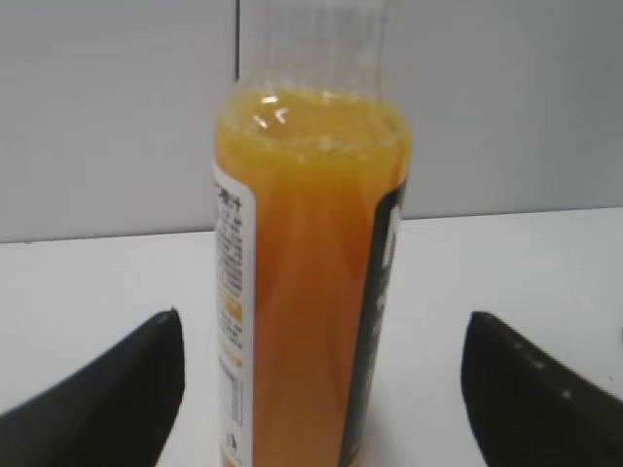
Prompt: Distance of the point at 132,154 relative to the NFC orange juice at 310,292? Report lengths in cm. Use a full sentence.
Response: Between the NFC orange juice at 310,292 and the point at 132,154, the distance is 19.7 centimetres.

Prompt: What's the distance to the NFC orange juice at 310,292 from the camera position? Report lengths in cm. Use a full sentence.
Response: In camera coordinates, the NFC orange juice at 310,292 has a depth of 12.0 centimetres.

Prompt: How far away from the viewer does the point at 130,206 sit? Report lengths in cm. Use a full sentence.
Response: The camera sees the point at 130,206 at a depth of 29.3 centimetres.

Prompt: Estimate depth: the point at 446,285. Report lengths in cm. Use a full sentence.
Response: From the lens, the point at 446,285 is about 27.7 centimetres away.

Prompt: The point at 446,285 to the point at 475,125, how far? Report lengths in cm. Use a full sentence.
Response: The point at 446,285 and the point at 475,125 are 11.7 centimetres apart.

Prompt: How far does the point at 132,154 lie from the point of view of this shot? Report lengths in cm. Use a full sentence.
Response: The camera sees the point at 132,154 at a depth of 27.8 centimetres.

Prompt: depth from camera for the point at 3,191
Report lengths in cm. Use a full sentence.
Response: The point at 3,191 has a depth from the camera of 27.1 centimetres.

Prompt: Compared with the point at 128,118, is the point at 475,125 closer to the camera?
Response: No.

